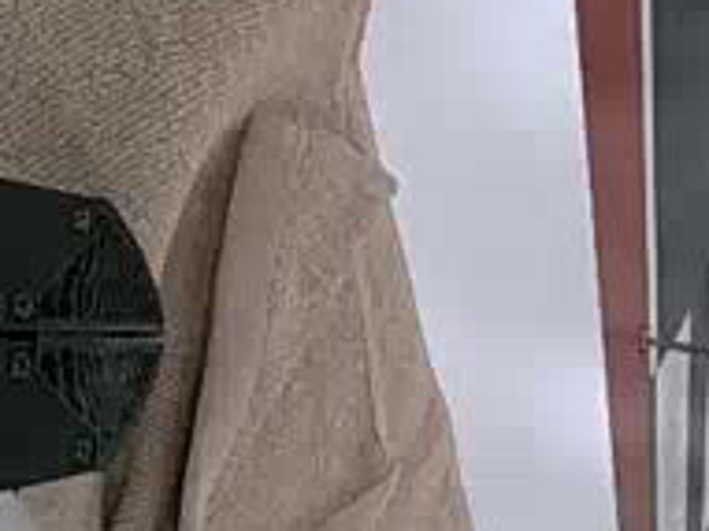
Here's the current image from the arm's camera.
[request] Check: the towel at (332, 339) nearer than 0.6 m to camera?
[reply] yes
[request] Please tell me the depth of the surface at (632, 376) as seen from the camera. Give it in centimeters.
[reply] Approximately 352.9 cm.
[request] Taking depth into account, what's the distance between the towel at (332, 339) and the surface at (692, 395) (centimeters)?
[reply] Around 458.6 cm.
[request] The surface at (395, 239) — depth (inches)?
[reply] 13.2 in.
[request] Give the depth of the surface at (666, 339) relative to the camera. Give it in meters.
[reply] 3.842 m from the camera.
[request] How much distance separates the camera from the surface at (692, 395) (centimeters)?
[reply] Roughly 439.7 cm from the viewpoint.
